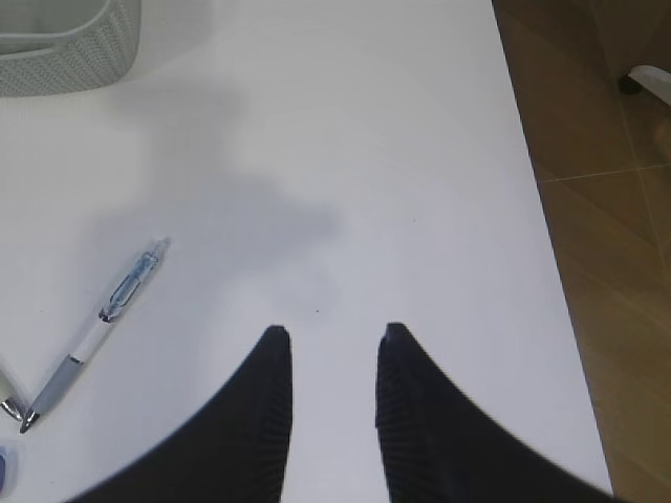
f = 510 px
closer one (the point at (479, 218), the basket @ (63, 53))	The basket @ (63, 53).
depth reading for the blue pen @ (100, 326)	0.351 m.
the point at (354, 231) camera distance	0.392 m.
the point at (455, 20) depth value	0.442 m.
3D distance between the basket @ (63, 53) and the blue pen @ (100, 326)	0.177 m.
the point at (245, 391) or the point at (603, 173) in front	The point at (245, 391).
